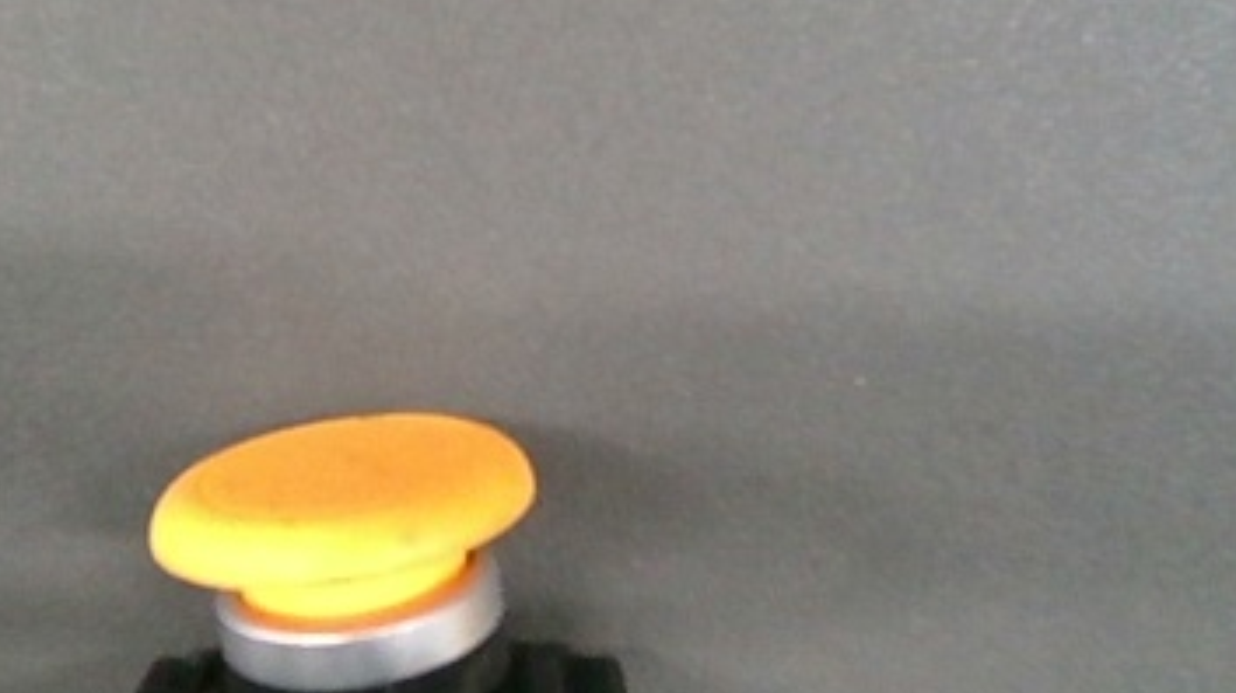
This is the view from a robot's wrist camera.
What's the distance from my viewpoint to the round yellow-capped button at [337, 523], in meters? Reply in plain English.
The camera is separated from the round yellow-capped button at [337, 523] by 0.133 meters.
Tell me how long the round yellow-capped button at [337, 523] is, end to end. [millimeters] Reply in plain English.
Along its longest axis, the round yellow-capped button at [337, 523] measures 39 millimeters.
